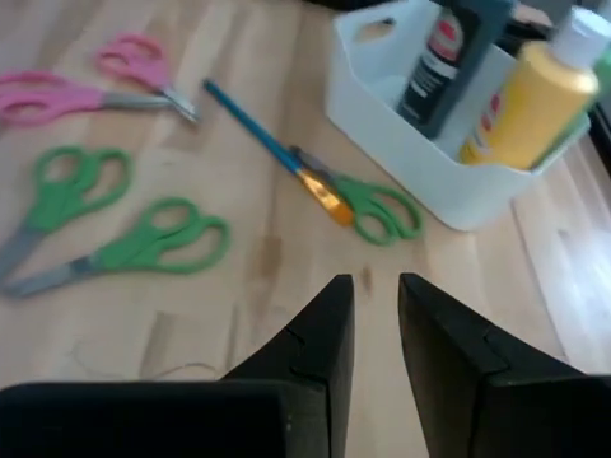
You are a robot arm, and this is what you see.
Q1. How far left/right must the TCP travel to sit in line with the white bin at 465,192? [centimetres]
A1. Right: 7.8 centimetres

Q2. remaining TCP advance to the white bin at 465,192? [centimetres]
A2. 19.8 centimetres

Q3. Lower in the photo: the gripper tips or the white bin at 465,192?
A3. The gripper tips

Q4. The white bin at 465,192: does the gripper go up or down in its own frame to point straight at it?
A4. Down

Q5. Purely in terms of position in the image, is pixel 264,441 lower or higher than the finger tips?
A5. Lower

